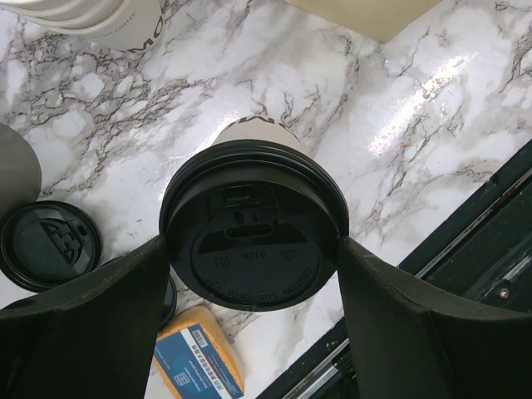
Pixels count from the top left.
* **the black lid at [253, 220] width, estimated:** 0.078 m
